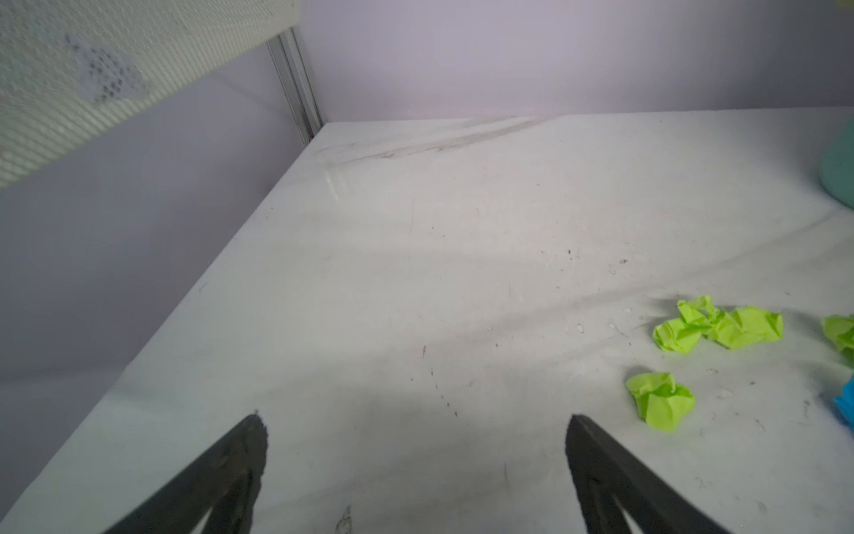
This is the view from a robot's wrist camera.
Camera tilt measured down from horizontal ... 47 degrees
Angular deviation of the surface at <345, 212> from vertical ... 90 degrees
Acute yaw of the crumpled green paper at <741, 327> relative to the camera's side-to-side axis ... 5 degrees
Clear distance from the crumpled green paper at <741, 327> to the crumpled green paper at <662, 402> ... 0.024 meters
